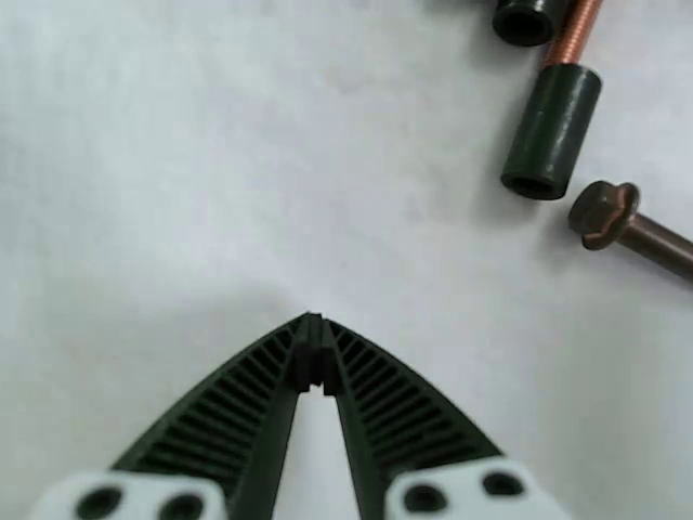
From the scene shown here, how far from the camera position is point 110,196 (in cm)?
14.7

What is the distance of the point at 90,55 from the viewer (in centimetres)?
15.3

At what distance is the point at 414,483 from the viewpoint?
0.074 meters

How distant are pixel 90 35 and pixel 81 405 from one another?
113 millimetres

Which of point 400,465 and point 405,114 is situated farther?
point 405,114

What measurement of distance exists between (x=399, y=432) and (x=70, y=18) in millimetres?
159

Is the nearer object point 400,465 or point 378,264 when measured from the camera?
point 400,465

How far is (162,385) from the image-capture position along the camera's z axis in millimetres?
139

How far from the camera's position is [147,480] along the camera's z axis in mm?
74

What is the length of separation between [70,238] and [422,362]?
0.110 m

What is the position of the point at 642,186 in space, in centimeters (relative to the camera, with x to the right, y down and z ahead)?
(8.9, -2.1, 14.7)

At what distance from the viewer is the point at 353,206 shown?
14.7 cm

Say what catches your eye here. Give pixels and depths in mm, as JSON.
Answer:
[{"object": "sleeved bolt", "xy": [551, 130], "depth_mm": 134}]

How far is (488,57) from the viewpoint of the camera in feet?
0.501

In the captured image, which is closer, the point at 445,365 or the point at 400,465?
the point at 400,465

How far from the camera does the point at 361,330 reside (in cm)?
14.1

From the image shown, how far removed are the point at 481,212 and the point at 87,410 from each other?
12.7cm

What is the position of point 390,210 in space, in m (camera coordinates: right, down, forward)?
(0.013, -0.014, 0.146)
